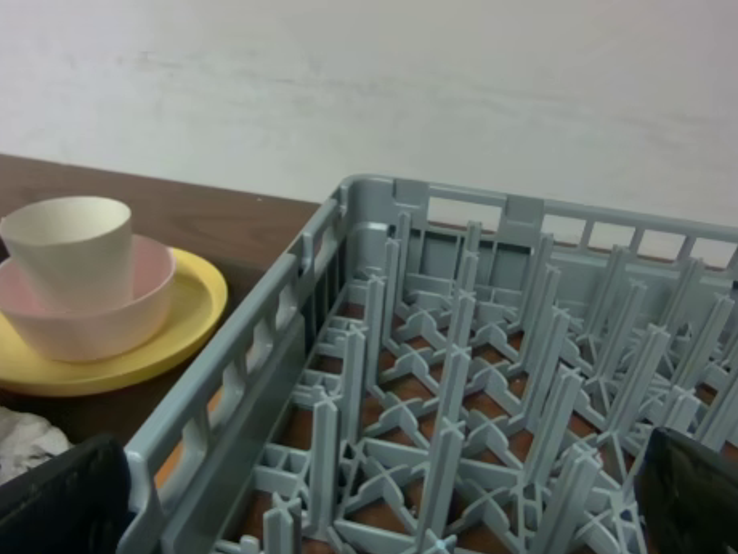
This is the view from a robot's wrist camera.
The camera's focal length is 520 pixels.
**Question:** How much more must the gripper move forward for its fingers to be level with the dishwasher rack seen at column 539, row 370? Give it in cm.
**Answer:** 19.3 cm.

**Question:** How far across, left or right, is the dishwasher rack seen at column 539, row 370 from the jaws? Give it in cm.
**Answer:** Right: 9.9 cm.

